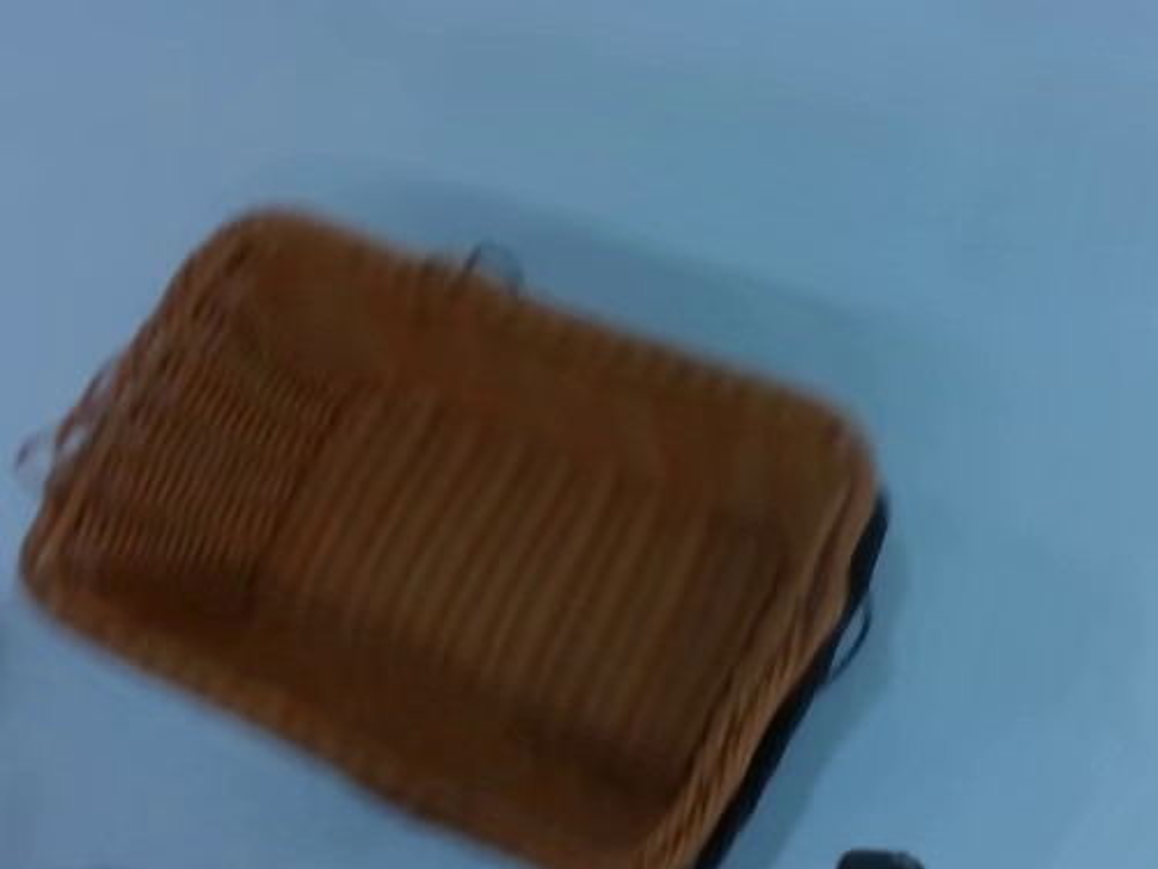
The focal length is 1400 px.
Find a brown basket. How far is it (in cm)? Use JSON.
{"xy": [463, 558], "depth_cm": 61.0}
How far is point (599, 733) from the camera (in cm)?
58.2
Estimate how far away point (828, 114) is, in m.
0.63
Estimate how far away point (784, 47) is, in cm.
64.4
